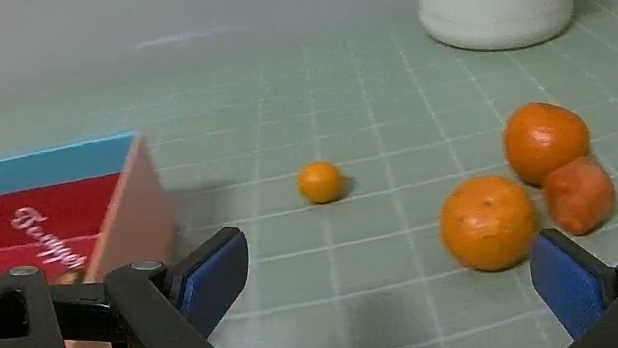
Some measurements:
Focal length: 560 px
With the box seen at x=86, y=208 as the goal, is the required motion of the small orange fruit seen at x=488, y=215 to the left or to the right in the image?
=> Left.
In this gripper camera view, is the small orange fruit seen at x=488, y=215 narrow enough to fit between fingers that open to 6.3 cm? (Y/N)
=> Y.
